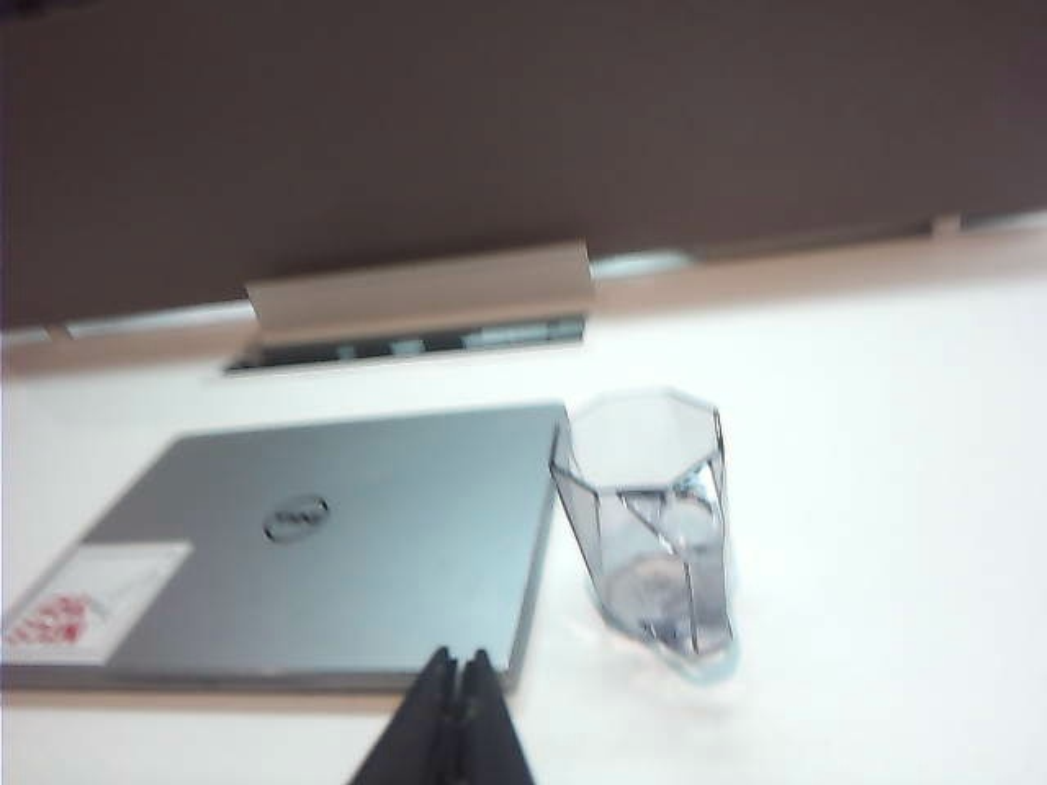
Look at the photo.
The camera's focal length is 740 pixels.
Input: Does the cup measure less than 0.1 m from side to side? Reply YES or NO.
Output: YES
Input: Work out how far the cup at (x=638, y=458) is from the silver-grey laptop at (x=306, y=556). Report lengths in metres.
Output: 0.207 m
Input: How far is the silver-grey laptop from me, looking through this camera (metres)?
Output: 0.441 m
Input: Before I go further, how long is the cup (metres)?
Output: 0.119 m
